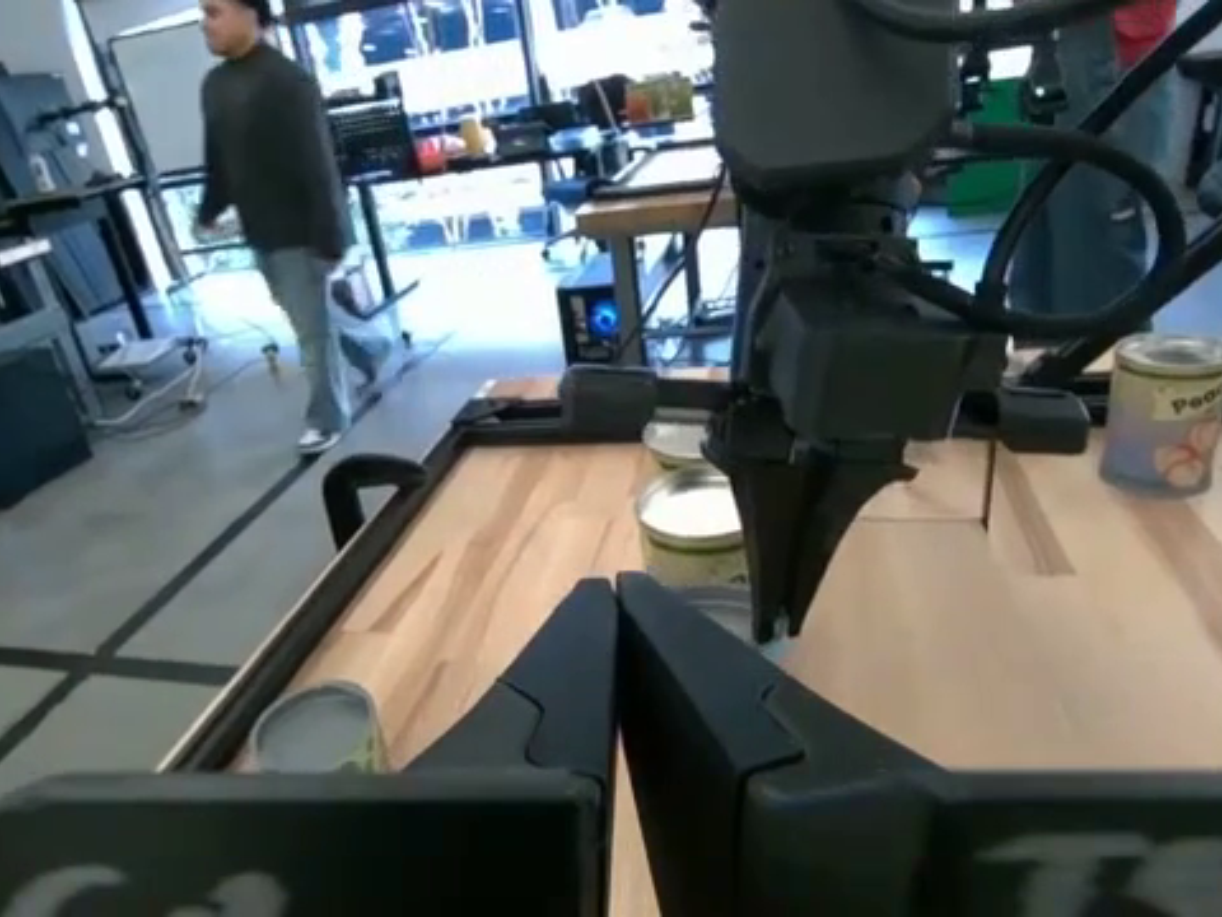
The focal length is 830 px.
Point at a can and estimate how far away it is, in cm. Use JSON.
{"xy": [1172, 368], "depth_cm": 54.3}
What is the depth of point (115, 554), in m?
2.467
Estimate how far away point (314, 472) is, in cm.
278.3
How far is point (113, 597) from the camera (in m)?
2.239
